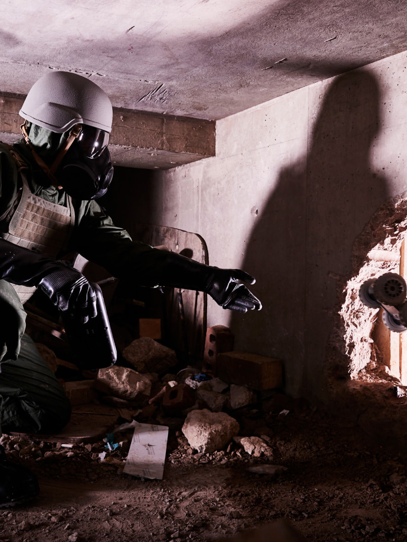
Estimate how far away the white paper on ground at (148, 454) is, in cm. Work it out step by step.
Edge pixels: (150, 424), (142, 477)
True span ≈ 29.1 cm
Span in pixels = √((150 - 142)² + (477 - 424)²) = 54 px
Focal length ≈ 510 px
Depth = focal length · true span / span in pixels = 510 · 29.1 / 54 = 274.8 cm
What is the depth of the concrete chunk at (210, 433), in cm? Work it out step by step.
Edge pixels: (181, 429), (239, 428)
True span ≈ 32.5 cm
Span in pixels = √((239 - 181)² + (429 - 428)²) = 58 px
Depth = focal length · true span / span in pixels = 510 · 32.5 / 58 = 285.8 cm
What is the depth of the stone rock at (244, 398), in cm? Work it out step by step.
Edge pixels: (229, 396), (256, 396)
True span ≈ 18.2 cm
Span in pixels = 256 - 229 = 27 px
Depth = focal length · true span / span in pixels = 510 · 18.2 / 27 = 343.8 cm
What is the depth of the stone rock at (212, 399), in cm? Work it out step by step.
Edge pixels: (196, 392), (227, 401)
True span ≈ 21.6 cm
Span in pixels = √((227 - 196)² + (401 - 392)²) = 32 px
Depth = focal length · true span / span in pixels = 510 · 21.6 / 32 = 344.2 cm
